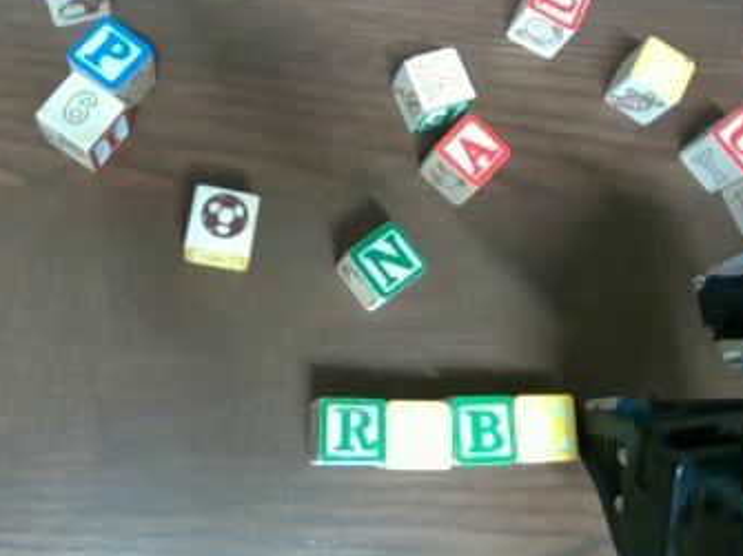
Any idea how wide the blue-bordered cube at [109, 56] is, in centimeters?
3.7 cm

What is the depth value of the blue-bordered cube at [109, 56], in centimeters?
33.9 cm

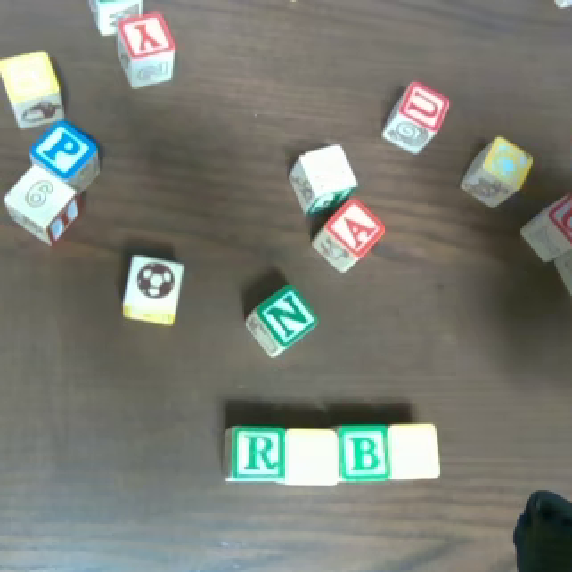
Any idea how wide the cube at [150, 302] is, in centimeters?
2.9 cm

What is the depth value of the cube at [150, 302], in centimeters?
32.6 cm

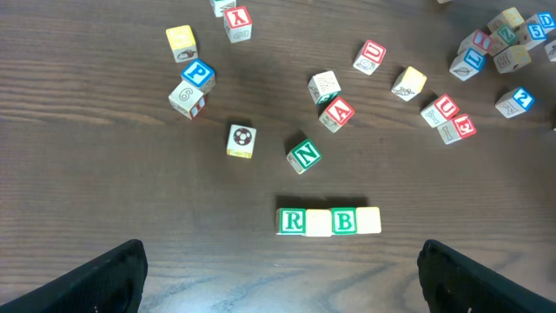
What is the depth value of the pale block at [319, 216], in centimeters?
32.2 cm

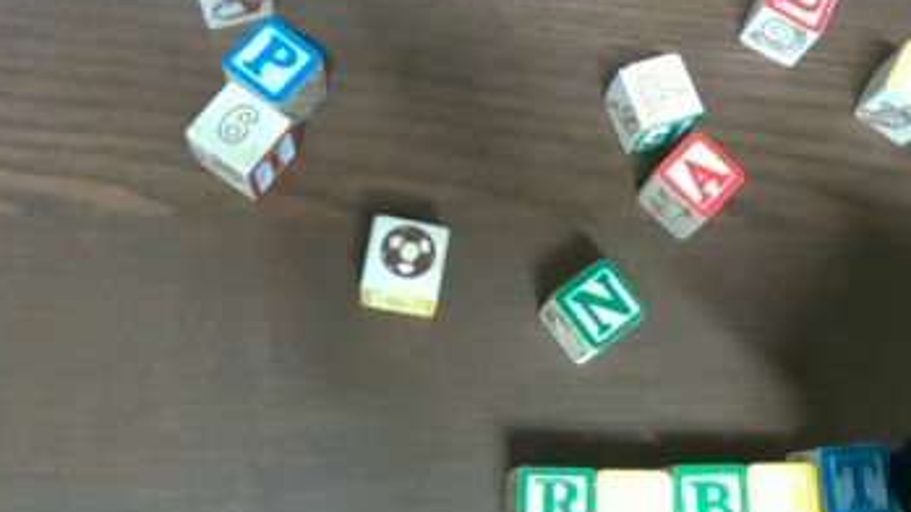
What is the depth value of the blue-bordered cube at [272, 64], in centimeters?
33.9 cm

